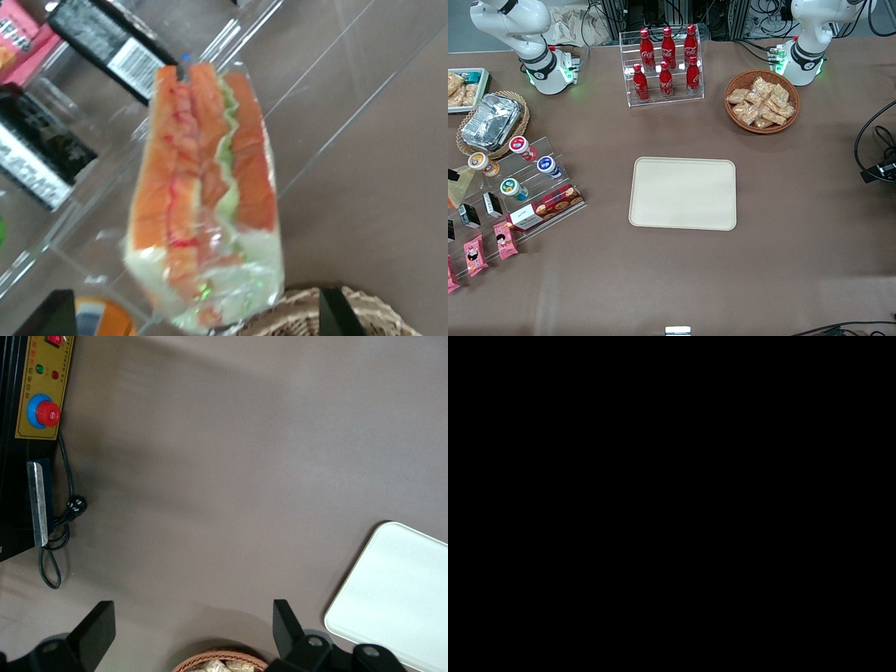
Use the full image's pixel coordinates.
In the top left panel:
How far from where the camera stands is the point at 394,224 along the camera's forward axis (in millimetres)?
406

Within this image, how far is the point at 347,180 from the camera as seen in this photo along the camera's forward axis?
0.392 meters

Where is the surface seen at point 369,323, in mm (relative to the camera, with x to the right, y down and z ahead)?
(128, 137, 377)

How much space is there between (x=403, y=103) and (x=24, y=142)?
1.017ft

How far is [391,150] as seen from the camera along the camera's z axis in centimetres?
38.6

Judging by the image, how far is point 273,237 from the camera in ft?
0.427

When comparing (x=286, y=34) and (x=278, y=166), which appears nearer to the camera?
(x=286, y=34)

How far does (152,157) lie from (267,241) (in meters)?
0.056

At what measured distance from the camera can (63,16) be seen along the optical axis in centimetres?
21.1

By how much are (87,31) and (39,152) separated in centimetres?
7.1

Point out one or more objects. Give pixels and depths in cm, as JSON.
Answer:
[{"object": "sandwich", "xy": [208, 201], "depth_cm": 13.9}]

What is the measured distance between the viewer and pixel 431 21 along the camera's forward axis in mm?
357

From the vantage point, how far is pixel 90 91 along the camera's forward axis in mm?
350

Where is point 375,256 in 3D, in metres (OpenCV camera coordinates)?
(0.148, 0.086, 0.414)

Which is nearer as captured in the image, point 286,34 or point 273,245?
point 273,245

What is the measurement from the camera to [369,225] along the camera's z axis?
405mm

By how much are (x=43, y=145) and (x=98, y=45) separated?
0.211ft

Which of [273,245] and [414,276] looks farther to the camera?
[414,276]
